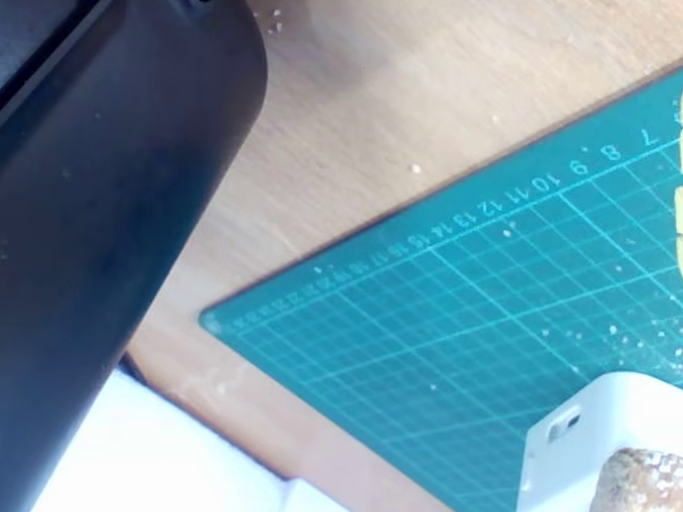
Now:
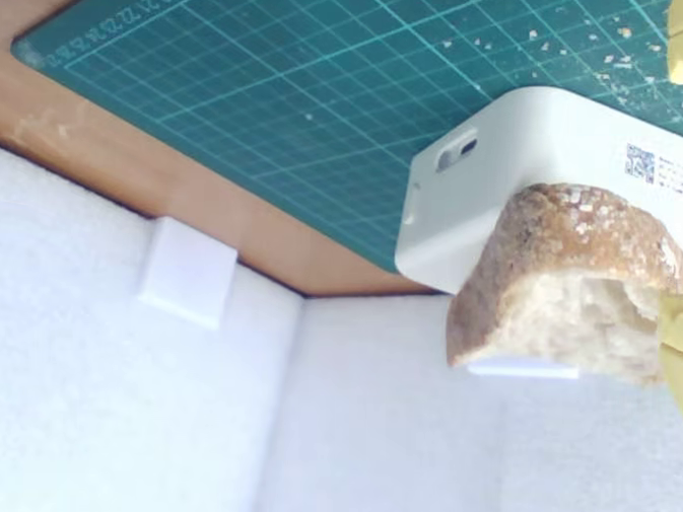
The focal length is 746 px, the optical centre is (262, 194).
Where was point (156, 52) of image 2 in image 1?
[311, 326]
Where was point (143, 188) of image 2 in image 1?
[281, 446]
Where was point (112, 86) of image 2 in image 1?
[271, 352]
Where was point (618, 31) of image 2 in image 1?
[680, 331]
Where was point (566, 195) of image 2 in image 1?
[648, 458]
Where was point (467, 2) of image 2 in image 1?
[557, 302]
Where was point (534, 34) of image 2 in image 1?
[614, 329]
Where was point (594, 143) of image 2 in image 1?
[677, 422]
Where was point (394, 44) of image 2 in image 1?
[502, 330]
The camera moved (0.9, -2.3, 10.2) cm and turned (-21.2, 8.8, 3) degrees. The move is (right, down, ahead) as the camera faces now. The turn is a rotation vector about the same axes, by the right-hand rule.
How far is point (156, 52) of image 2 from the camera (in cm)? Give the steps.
Same point in image 1: (311, 326)
Lens distortion: small
Without the rotation = (311, 326) rotated by (21.2, -8.8, -3) degrees = (194, 47)
Disparity in x = 194 - 156 = 38 px
Pixels from centre = 194 - 262 = -68 px
Depth = (focal length × move right - pixels from centre × move ahead) / disparity = (746 × 0.9 - (-68) × 10.2) / 38 = (671.4 - (-693.6)) / 38 = 1365 / 38 = 35.9 cm
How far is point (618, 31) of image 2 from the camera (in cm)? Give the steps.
Same point in image 1: (680, 331)
Lens distortion: too large to triangulate
Estimated depth ≈ 26.9 cm
